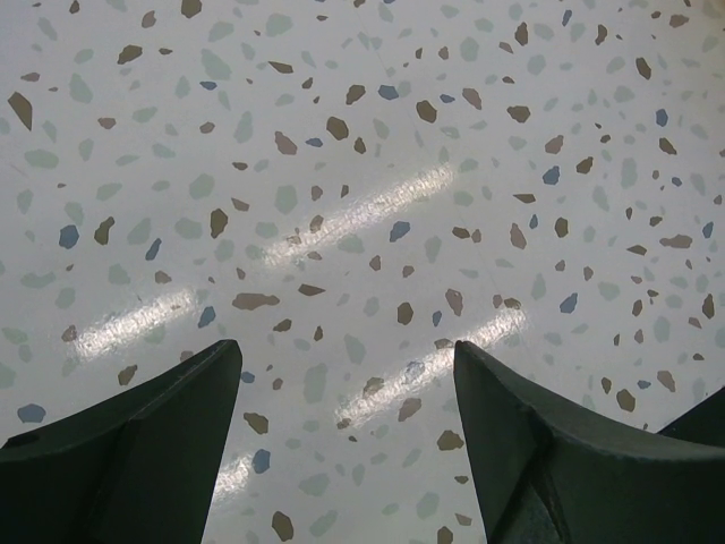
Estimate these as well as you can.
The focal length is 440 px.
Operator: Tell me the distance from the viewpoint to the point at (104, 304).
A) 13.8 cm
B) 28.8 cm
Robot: B
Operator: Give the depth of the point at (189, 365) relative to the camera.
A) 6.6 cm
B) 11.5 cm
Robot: B
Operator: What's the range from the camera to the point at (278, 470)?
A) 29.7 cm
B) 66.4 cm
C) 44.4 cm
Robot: A
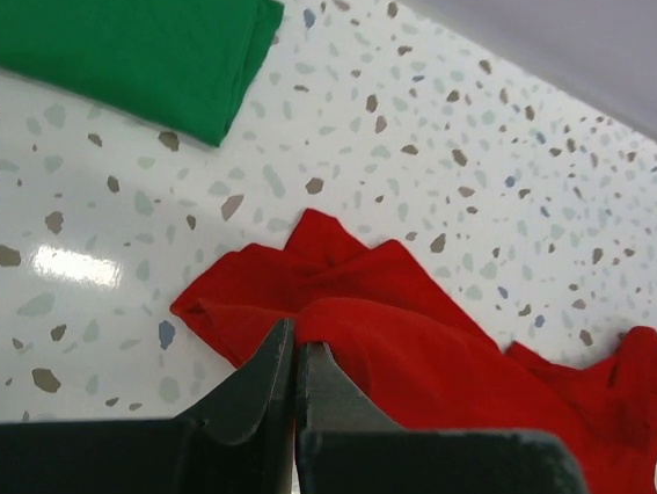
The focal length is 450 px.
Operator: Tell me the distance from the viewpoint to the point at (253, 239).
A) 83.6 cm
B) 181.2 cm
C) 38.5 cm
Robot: C
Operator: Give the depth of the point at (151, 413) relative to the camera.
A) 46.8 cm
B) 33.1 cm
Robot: B
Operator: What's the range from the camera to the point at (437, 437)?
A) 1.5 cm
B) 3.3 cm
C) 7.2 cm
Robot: B
